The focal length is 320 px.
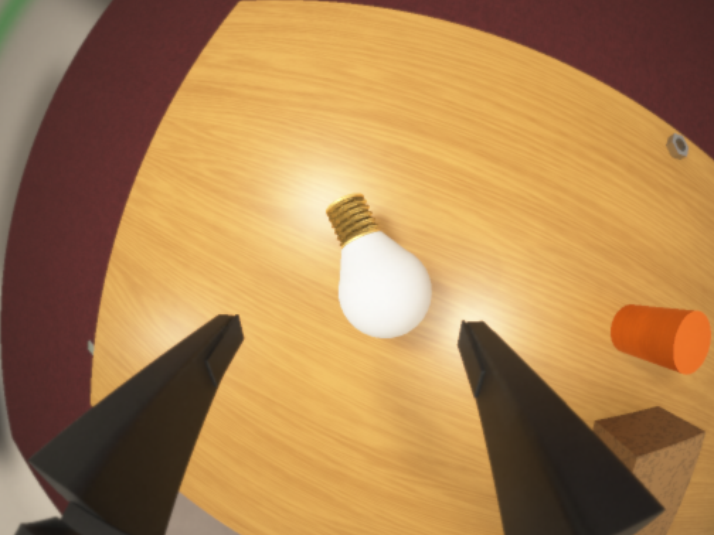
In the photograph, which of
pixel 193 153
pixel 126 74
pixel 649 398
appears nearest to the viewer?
pixel 649 398

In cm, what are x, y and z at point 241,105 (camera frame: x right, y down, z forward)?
(-10.3, -14.0, 23.9)

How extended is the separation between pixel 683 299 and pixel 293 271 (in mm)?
308

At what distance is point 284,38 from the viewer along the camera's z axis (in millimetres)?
236

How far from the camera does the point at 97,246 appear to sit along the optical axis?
152.1 cm

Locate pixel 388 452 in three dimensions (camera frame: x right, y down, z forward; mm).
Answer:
(21, 132, 199)

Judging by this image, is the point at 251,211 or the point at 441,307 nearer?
the point at 441,307

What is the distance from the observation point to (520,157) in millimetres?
189

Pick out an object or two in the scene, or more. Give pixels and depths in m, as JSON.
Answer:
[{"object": "bulb", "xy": [377, 273], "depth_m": 0.155}, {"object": "cylinder", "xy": [663, 336], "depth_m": 0.110}, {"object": "box", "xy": [653, 462], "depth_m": 0.102}]

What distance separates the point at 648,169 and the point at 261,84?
330 millimetres

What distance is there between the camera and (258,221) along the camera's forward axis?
228 mm

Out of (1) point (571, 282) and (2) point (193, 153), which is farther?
(2) point (193, 153)

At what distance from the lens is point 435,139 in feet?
0.664

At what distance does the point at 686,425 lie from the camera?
0.362 ft

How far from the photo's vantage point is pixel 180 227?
24.6 cm

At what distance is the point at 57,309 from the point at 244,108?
8.721 feet

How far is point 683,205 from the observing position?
15.4 centimetres

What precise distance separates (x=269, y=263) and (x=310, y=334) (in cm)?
5.9
